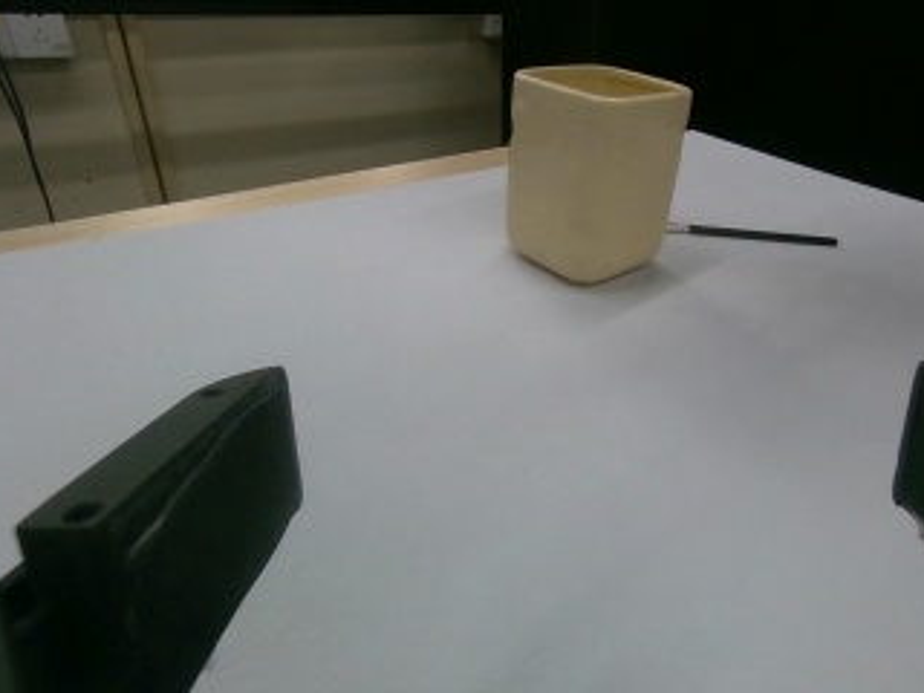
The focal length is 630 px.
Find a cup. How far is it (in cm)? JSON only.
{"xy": [599, 114], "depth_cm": 31.5}
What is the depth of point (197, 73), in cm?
130.2
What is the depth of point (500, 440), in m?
0.257
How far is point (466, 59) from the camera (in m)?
1.718
